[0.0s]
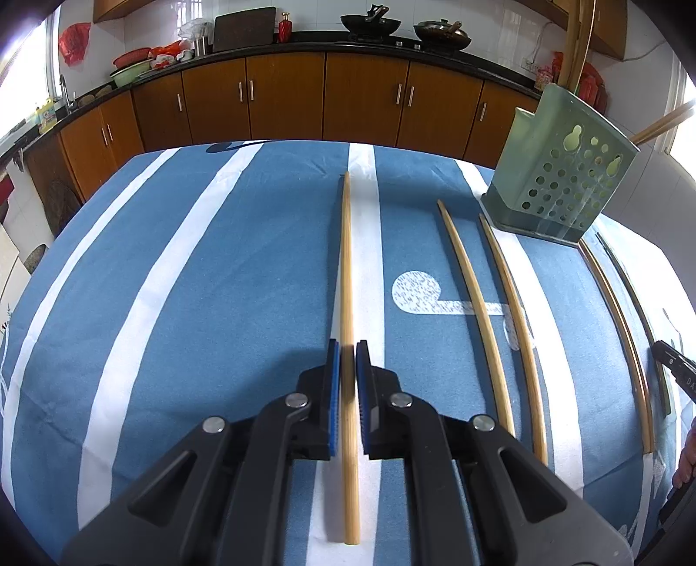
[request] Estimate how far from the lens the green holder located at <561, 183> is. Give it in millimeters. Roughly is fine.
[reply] 164 millimeters
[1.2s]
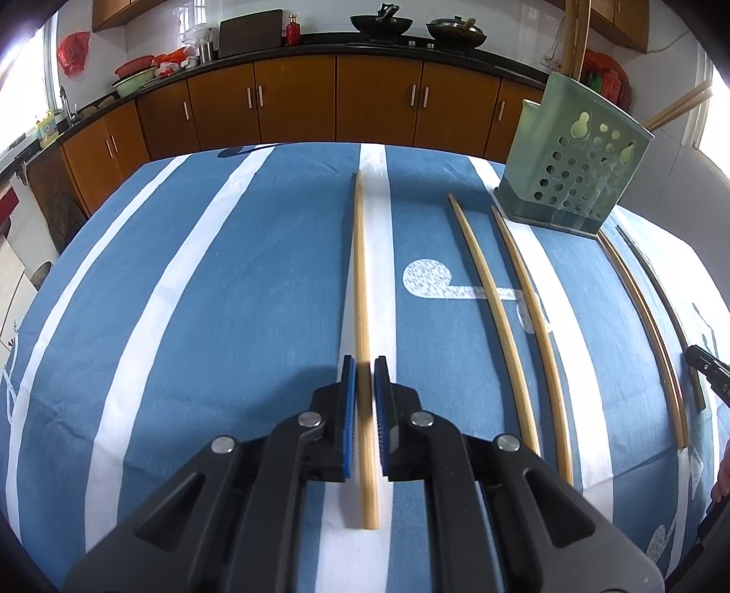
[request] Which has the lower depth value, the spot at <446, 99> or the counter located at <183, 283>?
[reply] the counter located at <183, 283>
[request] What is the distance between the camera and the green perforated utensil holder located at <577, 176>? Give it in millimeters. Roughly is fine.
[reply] 176 millimeters
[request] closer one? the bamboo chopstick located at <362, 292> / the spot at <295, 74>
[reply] the bamboo chopstick located at <362, 292>
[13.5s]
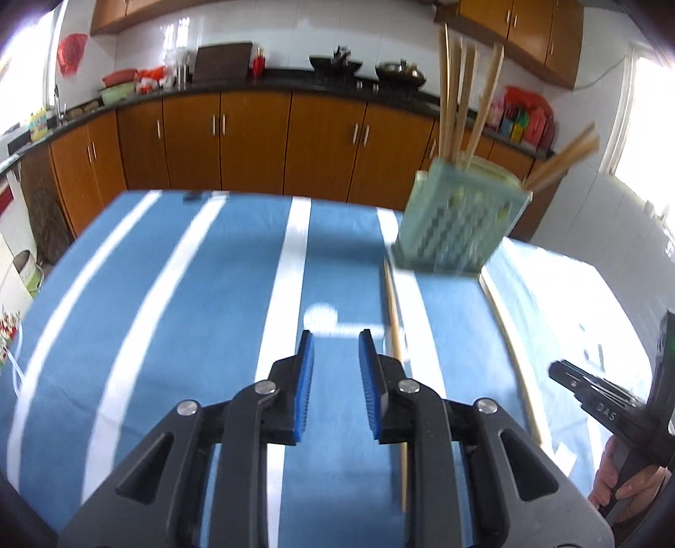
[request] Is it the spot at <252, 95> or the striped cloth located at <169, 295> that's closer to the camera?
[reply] the striped cloth located at <169, 295>
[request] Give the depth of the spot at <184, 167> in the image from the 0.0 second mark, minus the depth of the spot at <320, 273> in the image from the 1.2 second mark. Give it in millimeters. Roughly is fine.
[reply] 77 millimeters
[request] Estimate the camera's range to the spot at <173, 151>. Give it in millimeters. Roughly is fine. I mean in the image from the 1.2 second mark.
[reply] 1159 millimeters
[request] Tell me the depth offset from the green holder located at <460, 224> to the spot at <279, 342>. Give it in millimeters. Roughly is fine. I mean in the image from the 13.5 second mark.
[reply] -46 millimeters
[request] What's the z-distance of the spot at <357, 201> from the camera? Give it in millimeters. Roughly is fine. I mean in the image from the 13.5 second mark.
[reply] 1508 millimeters
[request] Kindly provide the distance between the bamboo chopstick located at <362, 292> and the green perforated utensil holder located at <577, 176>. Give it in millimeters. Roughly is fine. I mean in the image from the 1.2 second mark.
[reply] 217 millimeters
